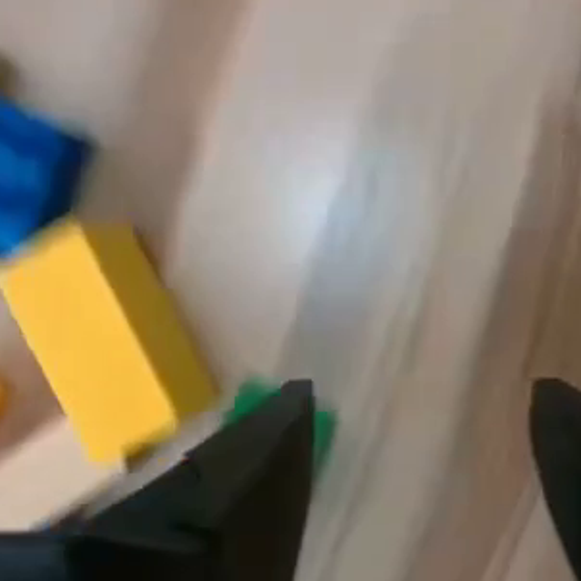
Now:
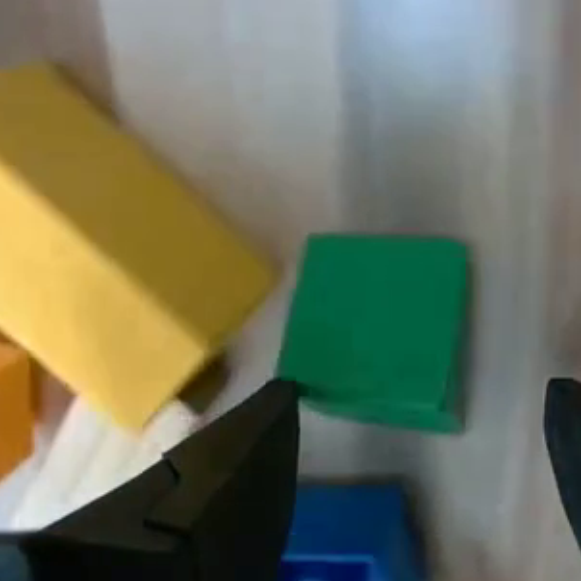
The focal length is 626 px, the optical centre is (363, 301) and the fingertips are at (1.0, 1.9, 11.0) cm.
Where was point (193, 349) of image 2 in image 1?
[170, 417]
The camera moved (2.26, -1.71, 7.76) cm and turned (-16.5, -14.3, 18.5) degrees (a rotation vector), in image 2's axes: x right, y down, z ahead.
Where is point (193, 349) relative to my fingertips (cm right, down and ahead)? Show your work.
Same point in image 1: (170, 417)
Lens distortion: small
Without the rotation = (170, 417) rotated by (16.5, 14.3, -18.5) degrees = (348, 264)
Shift in x = 348 − 193 = 155 px
Pixels from centre = 348 − 363 = -15 px
Depth = (focal length × move right − pixels from centre × move ahead) / shift = (626 × 2.26 − (-15) × 7.76) / 155 = (1414.76 − (-116.4)) / 155 = 1531.16 / 155 = 9.9 cm
Right of the camera = (x − centre x) × depth / focal length = (193 − 363) × 9.9 / 626 = -2.7 cm
Down from the camera = (y − centre y) × depth / focal length = (349 − 301) × 9.9 / 626 = 0.8 cm
From the fingertips = (right, down, depth) − fingertips = (-2.7, 0.8, 9.9) − (1.0, 1.9, 11.0) = (-3.7, -1.1, -1.1) cm
Is that point where the fingertips would close? maybe
